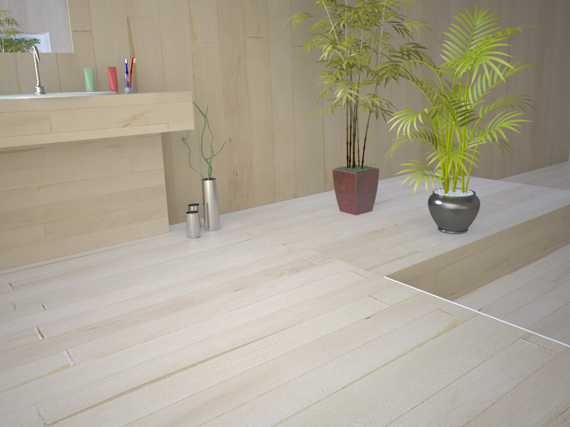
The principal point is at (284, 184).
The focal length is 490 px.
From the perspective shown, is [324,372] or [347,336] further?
[347,336]

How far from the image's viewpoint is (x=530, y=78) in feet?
17.0

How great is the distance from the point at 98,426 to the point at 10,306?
0.92 m

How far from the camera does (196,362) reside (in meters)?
1.45

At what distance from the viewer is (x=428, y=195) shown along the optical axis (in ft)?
11.1

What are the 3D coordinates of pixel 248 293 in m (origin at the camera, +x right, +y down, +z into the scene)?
(-0.14, 0.43, 1.91)

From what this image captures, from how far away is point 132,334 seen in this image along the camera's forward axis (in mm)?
1632

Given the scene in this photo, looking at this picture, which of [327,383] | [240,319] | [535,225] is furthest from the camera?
[535,225]

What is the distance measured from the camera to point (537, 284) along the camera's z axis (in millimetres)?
2528

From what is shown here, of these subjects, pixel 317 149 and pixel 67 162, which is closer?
pixel 67 162

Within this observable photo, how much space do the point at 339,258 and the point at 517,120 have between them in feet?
3.40

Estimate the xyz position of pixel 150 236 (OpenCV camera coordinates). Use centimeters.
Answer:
(-73, 28, 269)

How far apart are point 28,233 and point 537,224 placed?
8.81ft

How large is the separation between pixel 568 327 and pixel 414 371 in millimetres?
1116

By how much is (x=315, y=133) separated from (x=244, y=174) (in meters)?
0.64

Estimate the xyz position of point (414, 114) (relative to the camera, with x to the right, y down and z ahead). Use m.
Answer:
(1.08, -0.58, 4.11)

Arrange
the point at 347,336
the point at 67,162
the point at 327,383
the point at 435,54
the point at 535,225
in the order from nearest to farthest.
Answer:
the point at 327,383 < the point at 347,336 < the point at 67,162 < the point at 535,225 < the point at 435,54

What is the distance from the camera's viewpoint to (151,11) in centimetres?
265

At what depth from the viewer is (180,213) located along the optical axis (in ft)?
9.61

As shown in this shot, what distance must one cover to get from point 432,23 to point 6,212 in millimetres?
3435

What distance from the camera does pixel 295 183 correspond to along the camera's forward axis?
3.44 meters

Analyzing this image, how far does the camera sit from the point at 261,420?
1.19m

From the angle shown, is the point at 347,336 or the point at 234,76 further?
the point at 234,76
